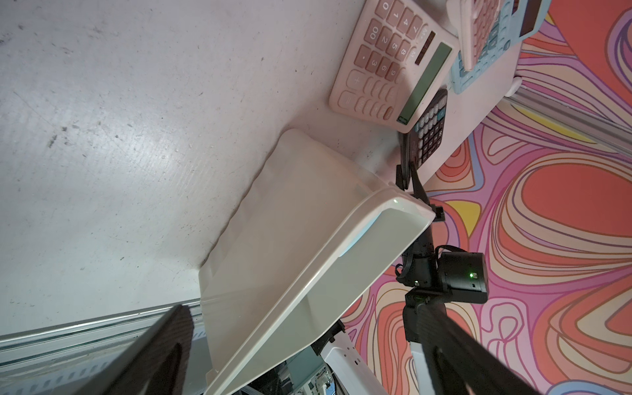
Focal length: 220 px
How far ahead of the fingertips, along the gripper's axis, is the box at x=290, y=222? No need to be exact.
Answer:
Approx. 4 in.
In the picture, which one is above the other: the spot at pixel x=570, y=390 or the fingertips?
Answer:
The fingertips.
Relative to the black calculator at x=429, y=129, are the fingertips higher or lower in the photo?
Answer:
Lower.
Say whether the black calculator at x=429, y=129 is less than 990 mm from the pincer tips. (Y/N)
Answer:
Y
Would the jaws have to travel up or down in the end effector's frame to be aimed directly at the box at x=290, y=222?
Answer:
Down.
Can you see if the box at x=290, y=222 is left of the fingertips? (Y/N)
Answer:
Y
